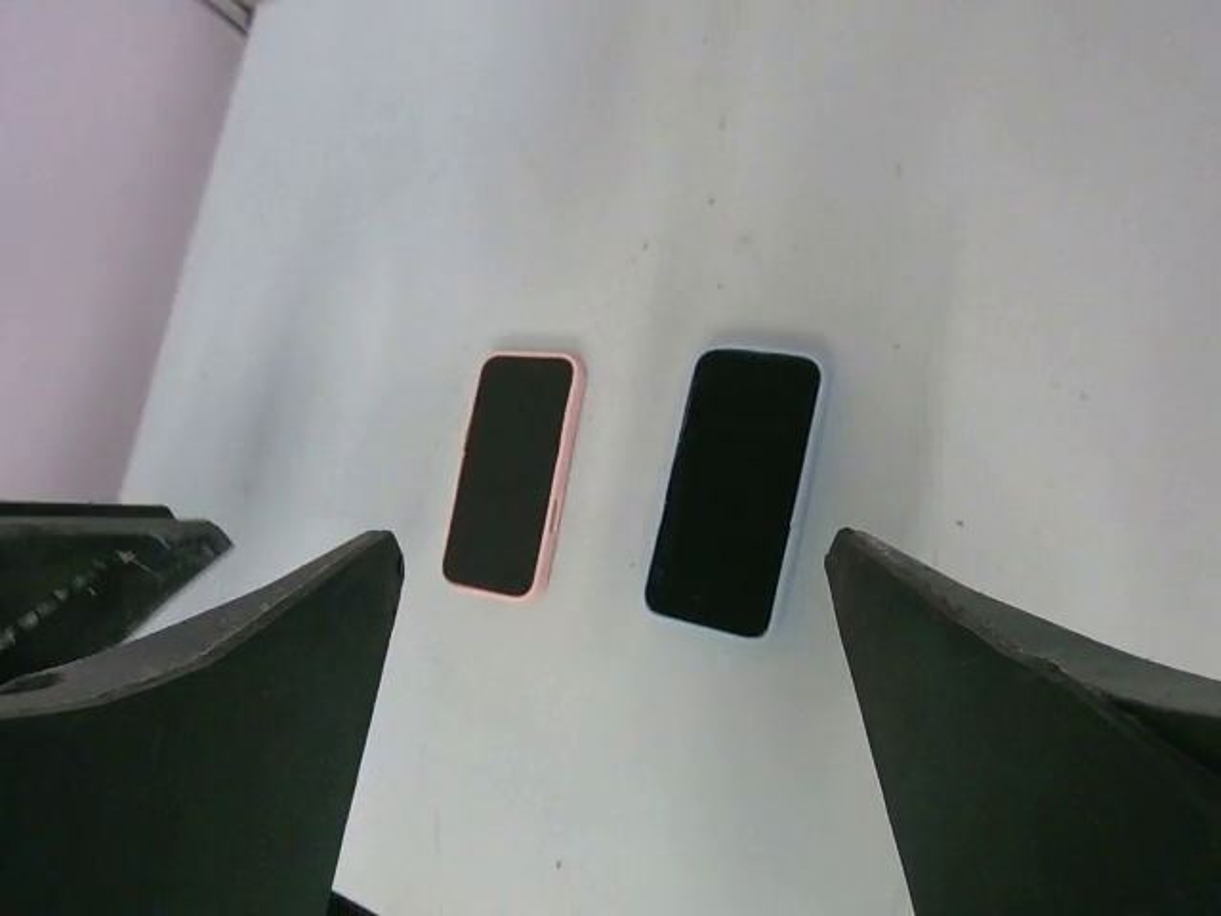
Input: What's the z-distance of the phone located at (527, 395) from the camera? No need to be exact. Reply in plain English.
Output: I'd say 46 cm.
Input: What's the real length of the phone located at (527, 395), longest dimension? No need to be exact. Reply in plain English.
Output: It comes to about 15 cm.
